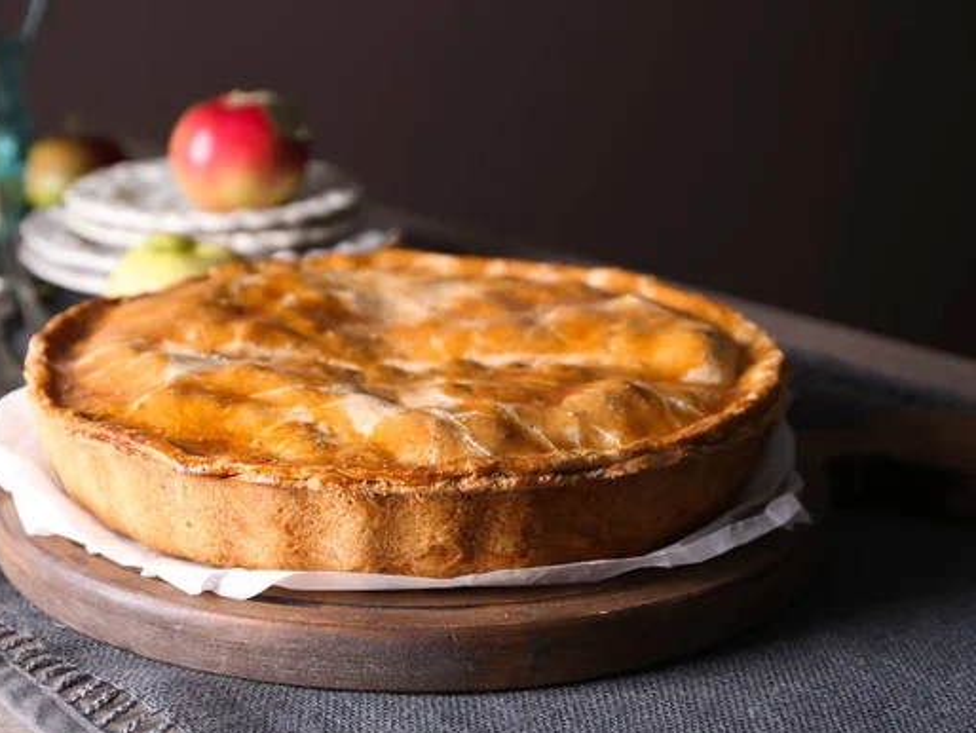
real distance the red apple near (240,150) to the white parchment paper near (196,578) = 0.37 metres.
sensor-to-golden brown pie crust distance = 0.77 metres.
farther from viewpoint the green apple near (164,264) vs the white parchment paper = The green apple.
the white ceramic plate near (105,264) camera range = 1.08 metres.
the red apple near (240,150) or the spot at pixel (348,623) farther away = The red apple near (240,150).
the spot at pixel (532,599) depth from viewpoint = 0.78 metres.
